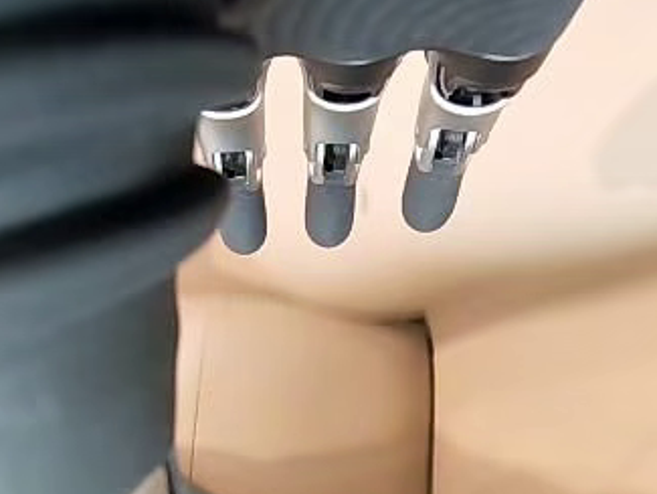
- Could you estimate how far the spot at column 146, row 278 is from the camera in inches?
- 2.3 inches.
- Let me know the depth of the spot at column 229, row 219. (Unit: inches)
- 6.1 inches.
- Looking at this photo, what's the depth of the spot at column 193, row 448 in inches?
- 19.5 inches.
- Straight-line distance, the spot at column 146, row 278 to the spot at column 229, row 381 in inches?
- 19.5 inches.
